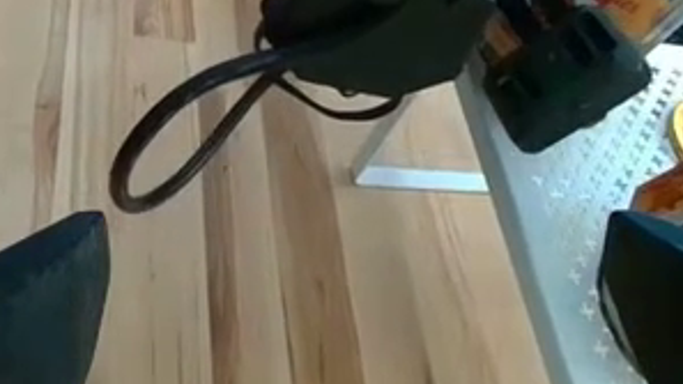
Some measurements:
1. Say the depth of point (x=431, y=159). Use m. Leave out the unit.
0.546
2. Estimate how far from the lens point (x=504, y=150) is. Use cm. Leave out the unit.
34.9
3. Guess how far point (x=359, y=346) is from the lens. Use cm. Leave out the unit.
44.7
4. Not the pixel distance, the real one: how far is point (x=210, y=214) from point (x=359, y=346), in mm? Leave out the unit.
118
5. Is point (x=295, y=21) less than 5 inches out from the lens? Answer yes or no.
no
